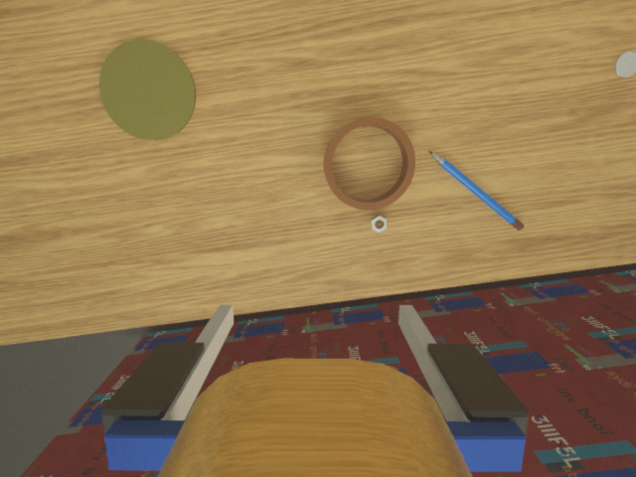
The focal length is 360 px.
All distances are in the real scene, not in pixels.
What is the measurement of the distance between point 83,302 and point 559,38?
0.580 m

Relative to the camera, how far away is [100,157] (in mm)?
382

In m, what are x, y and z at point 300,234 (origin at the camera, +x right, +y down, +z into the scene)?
(-0.019, -0.005, 0.405)

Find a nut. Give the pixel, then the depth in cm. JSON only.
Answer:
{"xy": [380, 228], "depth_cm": 39.9}

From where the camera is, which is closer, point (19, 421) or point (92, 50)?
point (92, 50)

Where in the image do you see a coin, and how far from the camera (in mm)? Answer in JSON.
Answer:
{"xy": [626, 65], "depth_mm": 363}

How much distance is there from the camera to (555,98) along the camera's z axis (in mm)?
372

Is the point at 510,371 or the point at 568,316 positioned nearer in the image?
the point at 510,371

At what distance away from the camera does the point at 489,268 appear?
418mm

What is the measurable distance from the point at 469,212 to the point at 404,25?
0.201 m

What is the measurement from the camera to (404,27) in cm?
35.4

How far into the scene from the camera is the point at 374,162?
0.386 meters

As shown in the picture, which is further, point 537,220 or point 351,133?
point 537,220

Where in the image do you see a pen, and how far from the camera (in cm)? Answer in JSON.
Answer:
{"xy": [478, 192], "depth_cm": 38.7}

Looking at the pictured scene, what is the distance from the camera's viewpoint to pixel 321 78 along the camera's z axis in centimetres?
36.4

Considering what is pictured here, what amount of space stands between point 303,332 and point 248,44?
0.871 m

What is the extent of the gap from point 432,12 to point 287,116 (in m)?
0.171

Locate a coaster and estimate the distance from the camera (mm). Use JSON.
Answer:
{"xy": [147, 89], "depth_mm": 362}

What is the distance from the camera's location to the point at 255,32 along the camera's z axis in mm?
353

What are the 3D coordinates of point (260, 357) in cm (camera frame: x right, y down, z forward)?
(-15.5, 32.2, 99.0)

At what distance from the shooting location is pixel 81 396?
1285 millimetres
